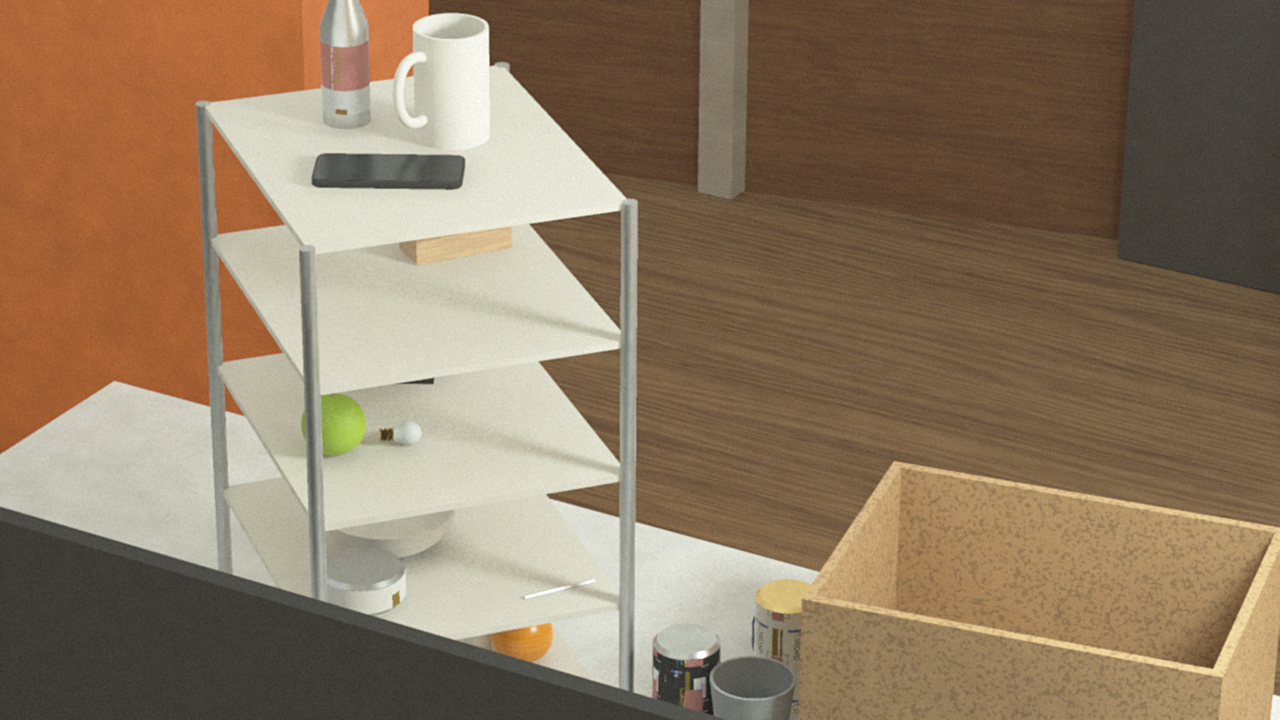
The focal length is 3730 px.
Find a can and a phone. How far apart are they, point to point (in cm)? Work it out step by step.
Can: at (365, 579), depth ≈ 360.4 cm
Phone: at (388, 171), depth ≈ 349.2 cm
Gap across the image ≈ 38.9 cm
Depth gap = 360.4 - 349.2 = 11.2 cm
Total distance = √(gap across the image² + depth gap²) = √(38.9² + 11.2²) = 40.5 cm
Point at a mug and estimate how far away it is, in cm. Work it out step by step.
Location: (447, 82)
Edge pixels: (440, 14), (441, 148)
Apparent span = √((441 - 440)² + (148 - 14)²) = 134 px
Real span ≈ 13.1 cm
Distance = focal length × real span / apparent span = 3730 × 13.1 / 134 = 364.6 cm
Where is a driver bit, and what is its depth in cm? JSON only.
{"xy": [559, 589], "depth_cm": 365.5}
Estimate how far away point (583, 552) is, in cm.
372.8
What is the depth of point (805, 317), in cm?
640.7
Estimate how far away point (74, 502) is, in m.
4.130
